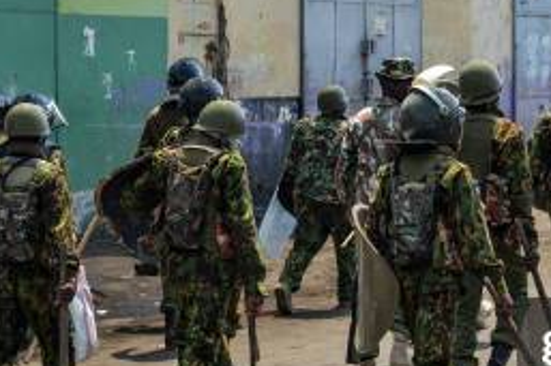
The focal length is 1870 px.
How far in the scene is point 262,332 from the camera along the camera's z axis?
14129 millimetres

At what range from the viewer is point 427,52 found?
26.9 meters

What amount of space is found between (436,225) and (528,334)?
3154mm

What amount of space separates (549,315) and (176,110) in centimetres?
318

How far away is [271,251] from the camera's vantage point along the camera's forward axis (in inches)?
524

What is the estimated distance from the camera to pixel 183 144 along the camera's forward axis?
9101 mm

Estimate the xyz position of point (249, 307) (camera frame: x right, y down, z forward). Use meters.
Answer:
(-0.12, 0.59, 8.90)

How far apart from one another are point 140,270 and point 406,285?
6345mm

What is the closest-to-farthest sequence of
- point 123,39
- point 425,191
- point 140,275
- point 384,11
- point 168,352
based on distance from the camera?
point 425,191, point 168,352, point 140,275, point 123,39, point 384,11

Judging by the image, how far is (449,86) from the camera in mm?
10571

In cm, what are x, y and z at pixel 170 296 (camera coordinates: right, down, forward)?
(-51, 56, 922)

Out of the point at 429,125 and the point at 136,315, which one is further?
the point at 136,315

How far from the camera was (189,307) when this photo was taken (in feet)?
29.2

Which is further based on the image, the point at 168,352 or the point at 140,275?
the point at 140,275

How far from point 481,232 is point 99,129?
13.4 metres

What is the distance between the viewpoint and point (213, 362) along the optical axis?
8.91 m

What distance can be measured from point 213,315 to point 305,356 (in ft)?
13.3

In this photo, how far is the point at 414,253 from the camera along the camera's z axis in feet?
27.3

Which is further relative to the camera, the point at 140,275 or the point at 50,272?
the point at 140,275

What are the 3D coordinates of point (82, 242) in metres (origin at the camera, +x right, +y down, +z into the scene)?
(-1.06, 0.33, 10.35)

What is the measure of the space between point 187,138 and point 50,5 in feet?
38.6

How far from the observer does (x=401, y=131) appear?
845cm

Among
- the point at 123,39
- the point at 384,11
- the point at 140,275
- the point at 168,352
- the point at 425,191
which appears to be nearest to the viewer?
the point at 425,191
